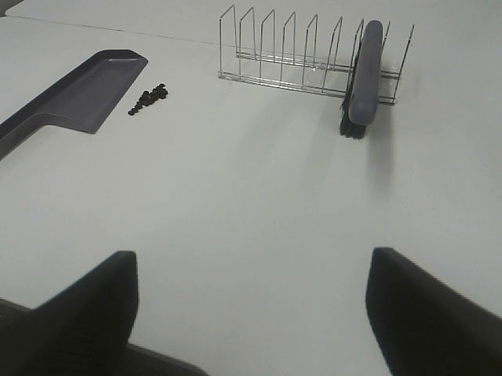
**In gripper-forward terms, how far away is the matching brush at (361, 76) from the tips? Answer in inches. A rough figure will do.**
14 in

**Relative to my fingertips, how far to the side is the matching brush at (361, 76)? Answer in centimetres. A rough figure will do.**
13 cm to the right

